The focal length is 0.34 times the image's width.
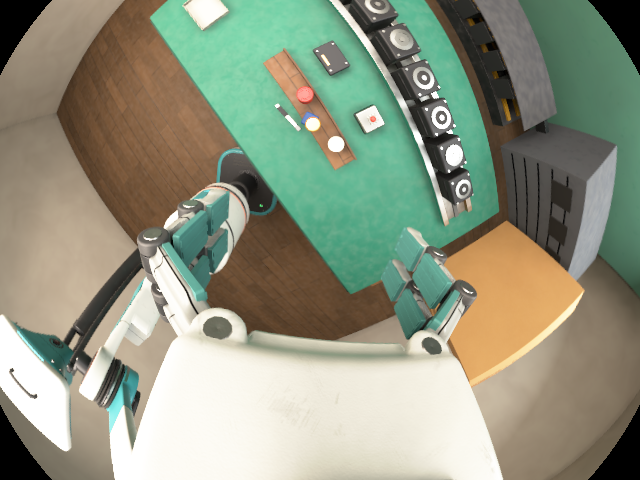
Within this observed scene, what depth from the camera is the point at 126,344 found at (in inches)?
49.13

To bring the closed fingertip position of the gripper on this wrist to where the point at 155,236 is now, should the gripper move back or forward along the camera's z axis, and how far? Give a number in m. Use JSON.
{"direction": "back", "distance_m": 0.080}

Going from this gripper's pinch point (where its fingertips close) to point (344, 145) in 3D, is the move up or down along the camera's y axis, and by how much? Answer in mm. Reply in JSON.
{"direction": "up", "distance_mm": 377}

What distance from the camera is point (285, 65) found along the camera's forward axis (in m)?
0.627

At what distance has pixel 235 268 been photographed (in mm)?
2044

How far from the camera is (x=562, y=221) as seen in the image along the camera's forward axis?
21.15 inches

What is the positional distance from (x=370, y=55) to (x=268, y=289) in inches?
84.41

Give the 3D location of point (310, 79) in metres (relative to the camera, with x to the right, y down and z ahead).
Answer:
(-0.036, -0.614, 0.673)

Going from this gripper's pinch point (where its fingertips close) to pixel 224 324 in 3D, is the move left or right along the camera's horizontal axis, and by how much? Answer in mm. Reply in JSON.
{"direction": "left", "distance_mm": 19}

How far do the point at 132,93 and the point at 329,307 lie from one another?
299.4 centimetres

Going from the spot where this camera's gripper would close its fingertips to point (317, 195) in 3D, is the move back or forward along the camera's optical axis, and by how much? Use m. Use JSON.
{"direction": "forward", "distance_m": 0.777}

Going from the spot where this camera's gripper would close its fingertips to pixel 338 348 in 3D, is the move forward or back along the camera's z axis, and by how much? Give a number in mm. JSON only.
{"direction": "back", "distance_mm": 95}

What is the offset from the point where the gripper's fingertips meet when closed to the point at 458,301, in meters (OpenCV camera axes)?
(0.067, 0.028, -0.068)

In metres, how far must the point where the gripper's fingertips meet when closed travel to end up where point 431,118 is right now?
0.763

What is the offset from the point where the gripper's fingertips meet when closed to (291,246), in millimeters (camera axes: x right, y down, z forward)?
(-252, 59, 1790)

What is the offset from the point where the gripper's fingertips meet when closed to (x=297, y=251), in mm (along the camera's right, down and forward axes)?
(-201, 105, 1820)

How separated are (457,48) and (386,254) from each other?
72.46 inches

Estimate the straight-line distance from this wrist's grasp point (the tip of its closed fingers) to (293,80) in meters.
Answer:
0.797

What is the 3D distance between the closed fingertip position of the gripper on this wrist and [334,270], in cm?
101.0

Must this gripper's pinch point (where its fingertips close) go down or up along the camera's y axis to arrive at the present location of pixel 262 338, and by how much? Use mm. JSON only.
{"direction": "down", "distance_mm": 26}
